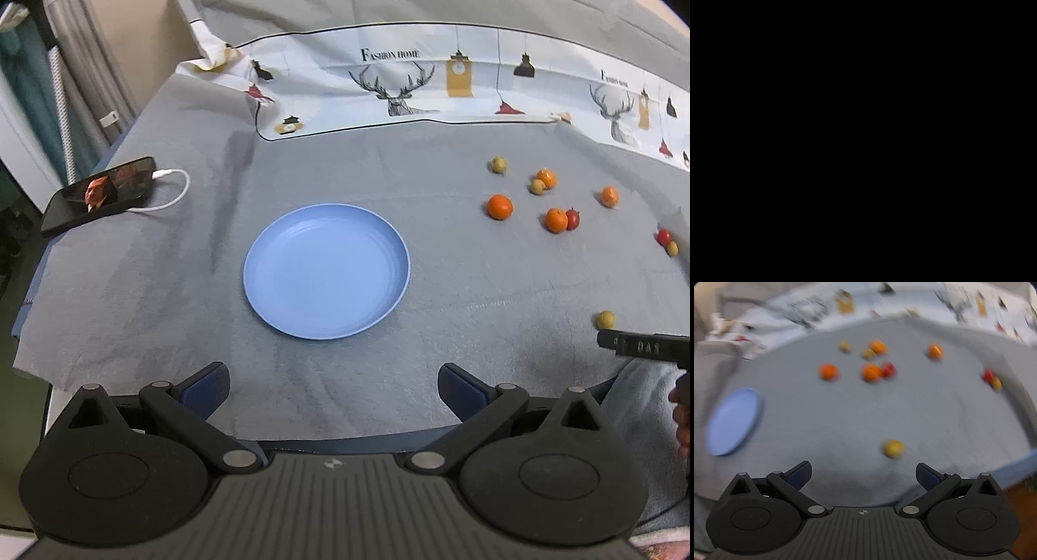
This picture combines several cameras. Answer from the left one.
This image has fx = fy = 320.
Input: which one closer to camera, the point at <348, 460> or the phone at pixel <100, 194>? Answer in a sentence.
Output: It's the point at <348, 460>.
Input: Distance from the point at <342, 384> to the printed white cloth at pixel <432, 87>? Give it in mm. Tell me briefly.
Output: Best guess: 636 mm.
Input: How much extra distance from the camera does the red fruit at pixel <573, 219> have compared with the yellow-green fruit at pixel <605, 320>? Give it in mm. Answer in a sentence.
Output: I'd say 84 mm.
Input: If you measured straight from the blue plate at pixel <326, 271> to the red fruit at pixel <573, 219> with a ruler, what would you get? Give it in mm. Tell me briefly.
Output: Just about 381 mm.
Input: How much extra distance from the camera does the blue plate at pixel <326, 271> have compared with the point at <342, 384>? Give it in mm. Answer in a sentence.
Output: I'd say 66 mm.
